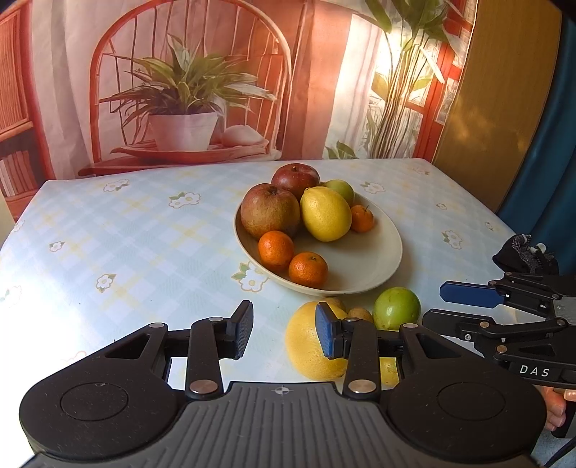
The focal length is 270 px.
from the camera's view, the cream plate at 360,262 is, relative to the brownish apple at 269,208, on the right.
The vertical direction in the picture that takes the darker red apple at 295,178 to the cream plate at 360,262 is down.
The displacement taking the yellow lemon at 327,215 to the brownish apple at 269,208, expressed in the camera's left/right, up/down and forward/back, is 5.9cm to the left, 0.5cm up and 0.9cm back.
